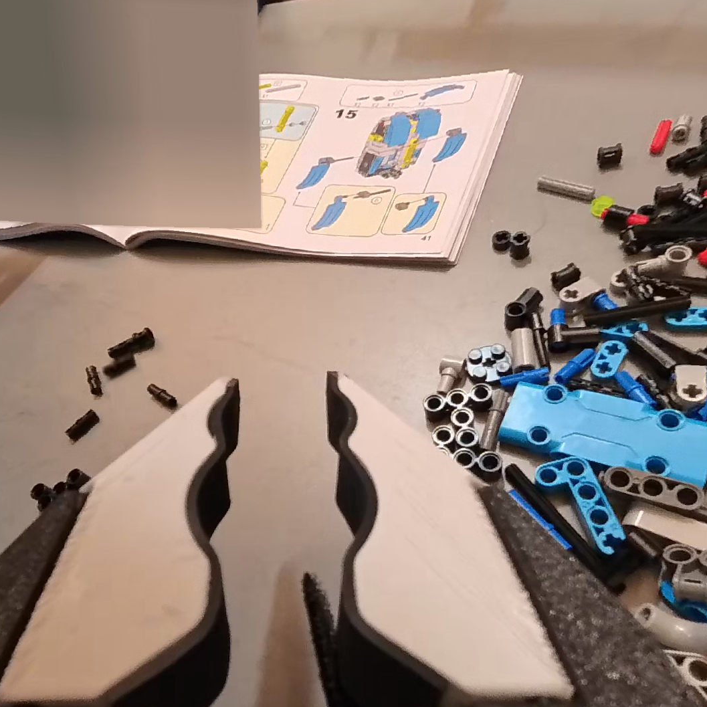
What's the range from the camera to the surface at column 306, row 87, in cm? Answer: 33.4 centimeters
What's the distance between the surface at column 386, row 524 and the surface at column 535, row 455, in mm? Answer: 111 millimeters
